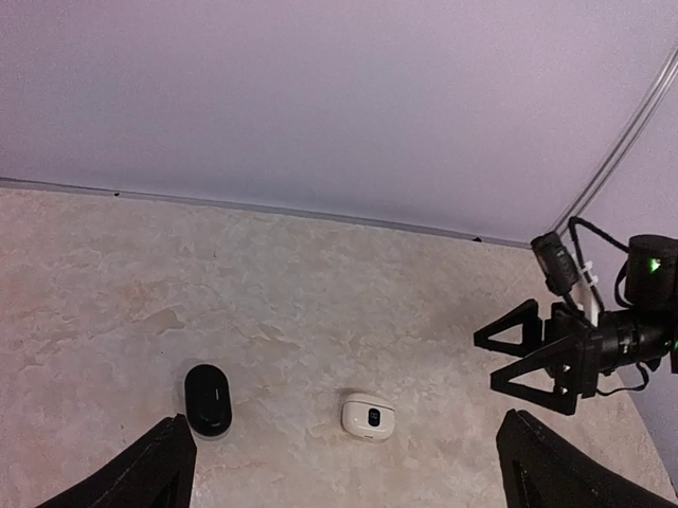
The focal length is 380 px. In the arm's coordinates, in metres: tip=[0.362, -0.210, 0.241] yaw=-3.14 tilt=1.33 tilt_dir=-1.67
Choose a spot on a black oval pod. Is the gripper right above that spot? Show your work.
Black oval pod: pixel (206, 385)
Going straight down, the gripper lands: below the picture
Gap right in the picture: about -0.044 m
Gap up in the picture: about 0.112 m
Picture right, in the arm's axes = (cos(yaw), sin(yaw)) = (cos(-3.14), sin(-3.14)) = (-1.000, -0.002)
Picture up, in the arm's axes = (-sin(yaw), cos(yaw)) = (0.002, -1.000)
Move = gap right * picture right + gap up * picture up = -0.044 * (-1.000, -0.002) + 0.112 * (0.002, -1.000) = (0.044, -0.112) m
New position = tip + move = (0.362, -0.210) + (0.044, -0.112) = (0.406, -0.322) m
Distance to move = sqrt(0.044^2 + (-0.112)^2) = 0.120 m
Lined up (within 0.02 m)? 0.120 >= 0.02, so no
